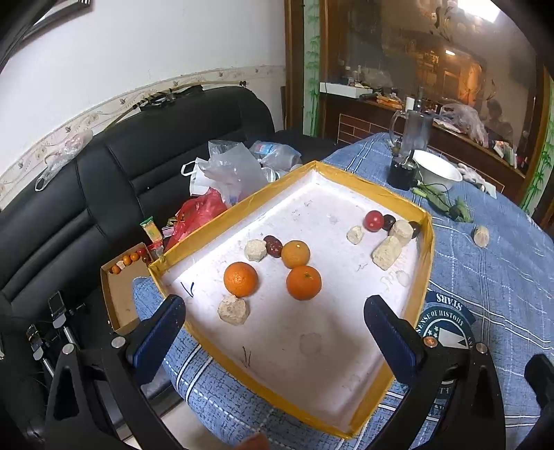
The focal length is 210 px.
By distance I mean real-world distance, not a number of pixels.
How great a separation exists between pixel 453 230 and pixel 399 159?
0.182 metres

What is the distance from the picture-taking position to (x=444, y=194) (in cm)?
33.1

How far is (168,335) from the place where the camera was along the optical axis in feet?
0.264

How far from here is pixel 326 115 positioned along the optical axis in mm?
1082

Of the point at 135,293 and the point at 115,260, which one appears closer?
the point at 135,293

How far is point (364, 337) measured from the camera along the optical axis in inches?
7.13

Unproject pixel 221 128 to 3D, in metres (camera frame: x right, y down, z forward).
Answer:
(-0.256, -0.509, 0.919)

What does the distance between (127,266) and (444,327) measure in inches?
33.49

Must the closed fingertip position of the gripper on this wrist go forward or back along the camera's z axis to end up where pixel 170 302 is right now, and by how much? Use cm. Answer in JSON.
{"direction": "back", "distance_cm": 3.9}

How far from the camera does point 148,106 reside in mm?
688

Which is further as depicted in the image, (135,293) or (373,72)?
(373,72)

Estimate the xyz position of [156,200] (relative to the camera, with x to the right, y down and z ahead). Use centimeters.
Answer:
(-47.0, -13.4, 74.7)

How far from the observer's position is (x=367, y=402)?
0.395 feet

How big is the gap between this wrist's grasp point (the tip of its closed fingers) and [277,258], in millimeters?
120

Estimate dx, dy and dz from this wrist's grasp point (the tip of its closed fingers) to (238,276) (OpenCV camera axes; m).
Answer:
(-0.035, 0.005, 0.070)

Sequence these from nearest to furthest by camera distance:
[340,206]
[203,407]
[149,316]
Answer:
1. [203,407]
2. [149,316]
3. [340,206]

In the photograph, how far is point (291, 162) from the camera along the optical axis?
0.928m

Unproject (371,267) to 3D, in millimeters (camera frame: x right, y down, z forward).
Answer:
(119, 41, 244)

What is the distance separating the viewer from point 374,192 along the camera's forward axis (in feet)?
1.045

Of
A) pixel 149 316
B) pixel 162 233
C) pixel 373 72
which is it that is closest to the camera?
pixel 149 316

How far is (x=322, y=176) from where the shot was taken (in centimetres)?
36.1

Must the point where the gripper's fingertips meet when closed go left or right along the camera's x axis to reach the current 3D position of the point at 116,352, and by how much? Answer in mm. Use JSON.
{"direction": "left", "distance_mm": 57}

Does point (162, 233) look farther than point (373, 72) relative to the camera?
No

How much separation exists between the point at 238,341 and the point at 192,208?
1.610ft

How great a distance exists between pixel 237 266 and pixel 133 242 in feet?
2.334

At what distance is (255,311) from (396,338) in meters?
0.153

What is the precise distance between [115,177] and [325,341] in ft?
2.756
